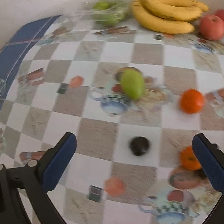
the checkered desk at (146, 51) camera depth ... 11 inches
